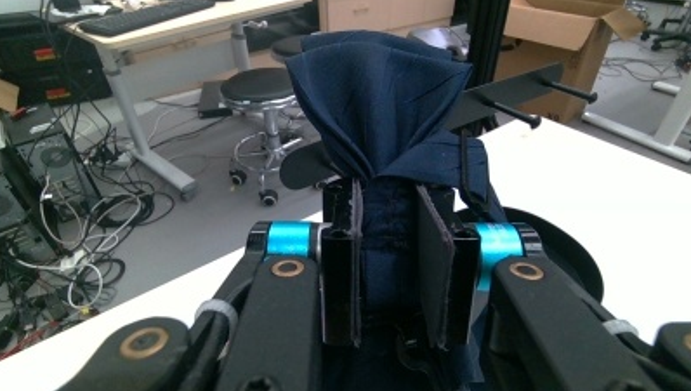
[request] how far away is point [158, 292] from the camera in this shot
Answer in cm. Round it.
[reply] That's 38 centimeters.
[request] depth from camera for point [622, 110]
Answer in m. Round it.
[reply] 2.06 meters or so.
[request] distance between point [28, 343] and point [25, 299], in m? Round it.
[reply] Roughly 0.17 meters in a straight line.
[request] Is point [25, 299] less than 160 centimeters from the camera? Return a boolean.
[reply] True
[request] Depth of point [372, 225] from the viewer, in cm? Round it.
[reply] Estimated at 10 centimeters.
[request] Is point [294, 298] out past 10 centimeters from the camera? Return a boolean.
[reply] False
